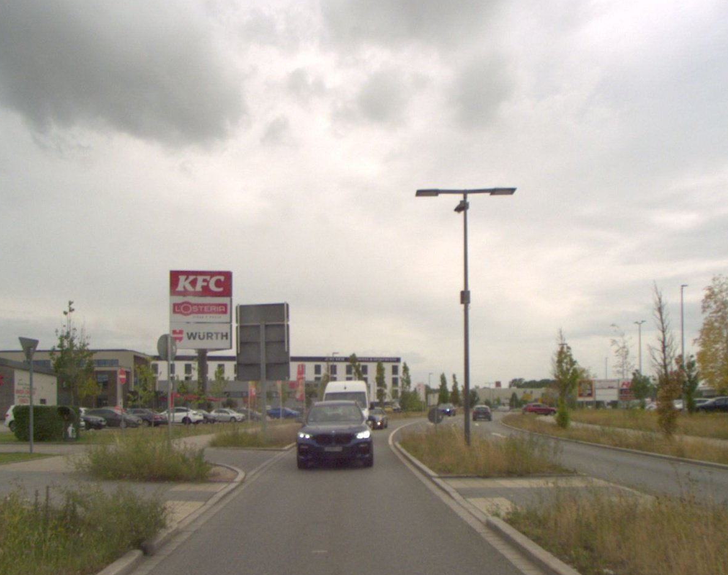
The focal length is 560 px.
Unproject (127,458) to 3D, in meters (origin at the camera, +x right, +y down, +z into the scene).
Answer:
(-4.61, 3.25, 10.11)

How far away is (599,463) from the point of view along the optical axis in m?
15.2

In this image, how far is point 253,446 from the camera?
19.2 metres

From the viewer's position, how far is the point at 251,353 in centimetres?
2534

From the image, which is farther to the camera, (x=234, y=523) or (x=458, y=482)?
(x=458, y=482)

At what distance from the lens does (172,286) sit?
2925 inches

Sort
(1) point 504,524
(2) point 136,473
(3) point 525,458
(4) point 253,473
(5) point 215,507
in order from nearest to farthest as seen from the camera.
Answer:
1. (1) point 504,524
2. (5) point 215,507
3. (2) point 136,473
4. (3) point 525,458
5. (4) point 253,473

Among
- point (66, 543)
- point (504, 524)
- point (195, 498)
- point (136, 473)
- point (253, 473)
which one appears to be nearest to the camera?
point (66, 543)

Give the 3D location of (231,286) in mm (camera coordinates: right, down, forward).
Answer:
(-18035, 46, 75468)

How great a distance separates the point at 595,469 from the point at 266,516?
916cm

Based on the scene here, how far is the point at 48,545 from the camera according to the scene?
210 inches

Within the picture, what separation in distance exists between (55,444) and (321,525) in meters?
17.0

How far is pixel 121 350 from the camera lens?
7765 centimetres

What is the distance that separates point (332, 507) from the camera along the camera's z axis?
8.41 m

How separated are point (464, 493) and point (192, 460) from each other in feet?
17.4

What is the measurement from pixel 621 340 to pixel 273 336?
85.7 feet

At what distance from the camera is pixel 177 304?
2912 inches

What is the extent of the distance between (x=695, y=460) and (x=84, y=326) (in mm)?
22709

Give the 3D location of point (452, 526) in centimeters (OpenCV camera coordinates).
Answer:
(117, 312, 698)

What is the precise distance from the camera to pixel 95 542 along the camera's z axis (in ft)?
18.5

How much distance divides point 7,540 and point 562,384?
2854 centimetres

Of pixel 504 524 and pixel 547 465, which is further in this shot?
pixel 547 465

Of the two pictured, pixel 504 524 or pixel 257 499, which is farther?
pixel 257 499
